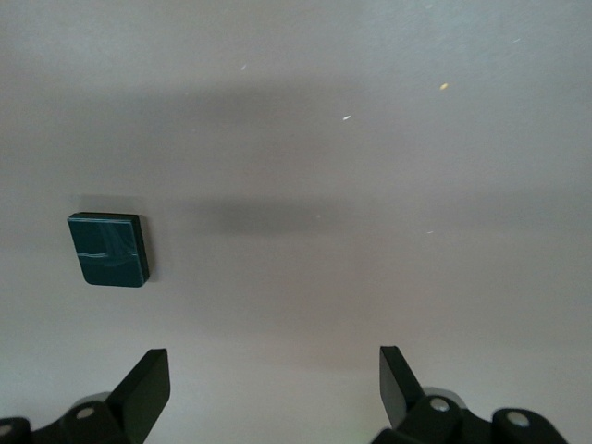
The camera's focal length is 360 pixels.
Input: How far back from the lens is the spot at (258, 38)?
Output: Approximately 295 mm.
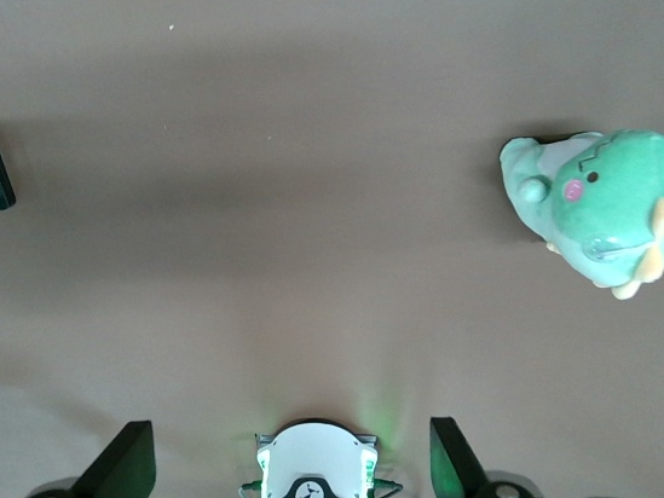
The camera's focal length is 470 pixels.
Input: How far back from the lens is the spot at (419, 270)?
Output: Approximately 568 mm.
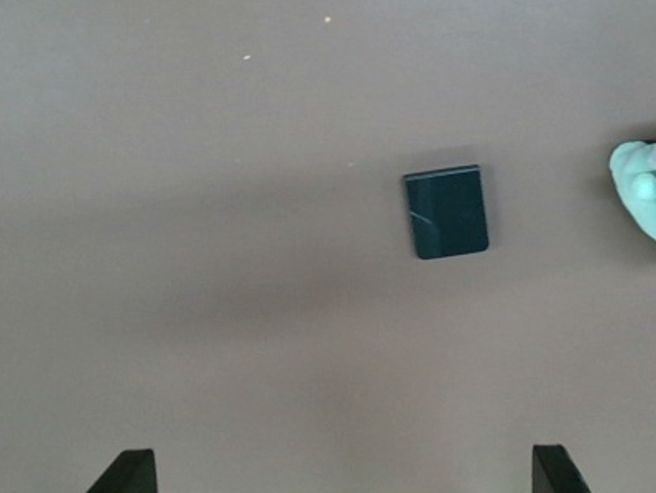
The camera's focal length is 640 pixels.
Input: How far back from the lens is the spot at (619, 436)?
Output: Approximately 649 mm.
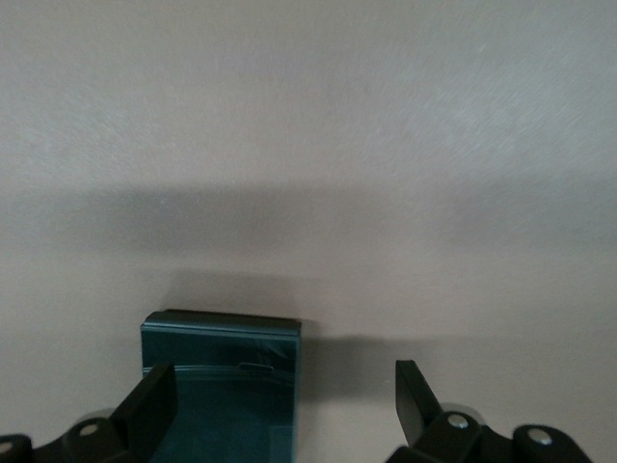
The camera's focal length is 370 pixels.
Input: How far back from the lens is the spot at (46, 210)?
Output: Approximately 173 mm.
